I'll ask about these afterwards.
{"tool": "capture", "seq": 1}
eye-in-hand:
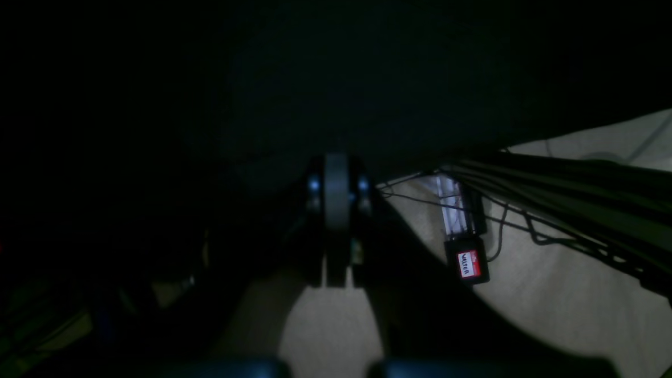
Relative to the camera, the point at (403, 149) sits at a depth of 0.17m.
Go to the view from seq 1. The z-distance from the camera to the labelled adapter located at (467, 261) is 0.89m.
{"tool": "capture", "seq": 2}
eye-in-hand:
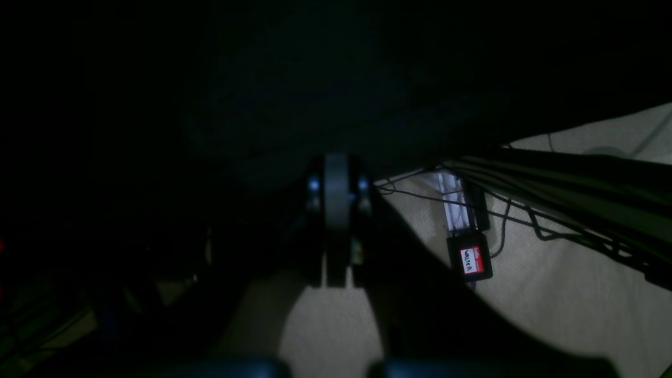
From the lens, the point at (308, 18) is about 0.16m away.
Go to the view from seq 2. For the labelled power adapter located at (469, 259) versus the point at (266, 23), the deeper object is the labelled power adapter located at (469, 259).
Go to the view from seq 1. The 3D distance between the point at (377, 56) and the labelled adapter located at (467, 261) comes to 0.85m.
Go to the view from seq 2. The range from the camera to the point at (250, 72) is 0.17m.
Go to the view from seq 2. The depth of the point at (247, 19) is 0.16m.
